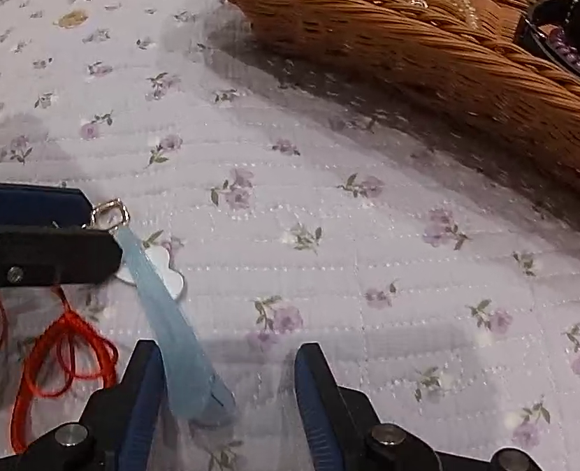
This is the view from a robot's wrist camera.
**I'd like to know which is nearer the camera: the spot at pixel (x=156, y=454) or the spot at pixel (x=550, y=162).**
spot at pixel (x=156, y=454)

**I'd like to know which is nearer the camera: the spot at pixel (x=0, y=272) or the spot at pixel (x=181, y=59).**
spot at pixel (x=0, y=272)

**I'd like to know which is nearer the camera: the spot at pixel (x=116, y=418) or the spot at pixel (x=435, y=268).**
spot at pixel (x=116, y=418)

